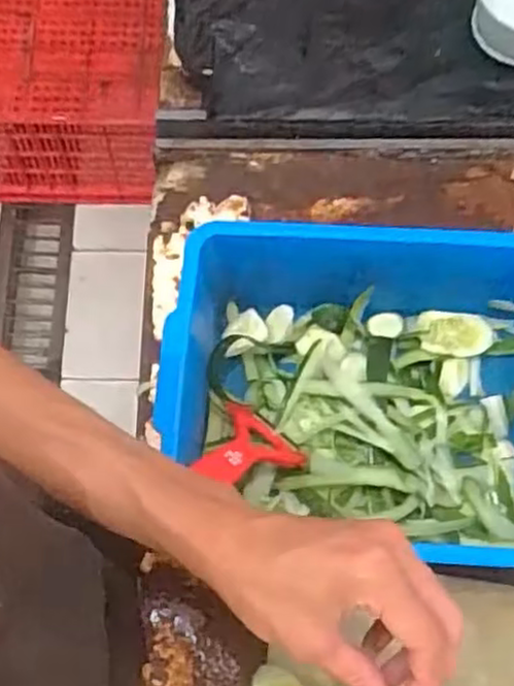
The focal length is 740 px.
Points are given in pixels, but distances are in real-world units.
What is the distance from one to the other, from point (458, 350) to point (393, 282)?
0.259 feet

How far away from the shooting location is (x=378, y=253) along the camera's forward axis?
0.571 m

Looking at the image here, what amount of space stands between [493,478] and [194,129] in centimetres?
41.9

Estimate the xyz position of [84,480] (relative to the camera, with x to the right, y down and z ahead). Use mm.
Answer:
(-88, 70, 368)

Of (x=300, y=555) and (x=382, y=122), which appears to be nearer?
(x=300, y=555)

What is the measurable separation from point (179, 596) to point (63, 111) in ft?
4.086

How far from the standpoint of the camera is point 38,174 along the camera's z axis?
66.72 inches

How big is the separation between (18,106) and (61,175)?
180 mm

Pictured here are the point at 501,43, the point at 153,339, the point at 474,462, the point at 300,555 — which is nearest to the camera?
the point at 300,555

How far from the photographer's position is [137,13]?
164.3 cm

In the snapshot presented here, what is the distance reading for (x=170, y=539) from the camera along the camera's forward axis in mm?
364

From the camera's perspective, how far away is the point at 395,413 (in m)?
0.570

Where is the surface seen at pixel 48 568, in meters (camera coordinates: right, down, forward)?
(-0.097, 0.105, 0.329)

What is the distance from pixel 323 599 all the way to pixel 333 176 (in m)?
0.460

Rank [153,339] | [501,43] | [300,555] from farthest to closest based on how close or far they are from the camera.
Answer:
1. [501,43]
2. [153,339]
3. [300,555]

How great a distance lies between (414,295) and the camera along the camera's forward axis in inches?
23.83

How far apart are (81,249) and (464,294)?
1254mm

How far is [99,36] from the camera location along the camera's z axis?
1647mm

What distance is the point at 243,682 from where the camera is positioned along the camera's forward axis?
0.513 meters

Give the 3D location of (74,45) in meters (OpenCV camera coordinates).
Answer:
(-0.378, -0.593, 1.646)

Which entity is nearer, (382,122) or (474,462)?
(474,462)

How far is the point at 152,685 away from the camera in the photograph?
1.679 feet

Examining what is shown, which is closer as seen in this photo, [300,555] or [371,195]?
[300,555]
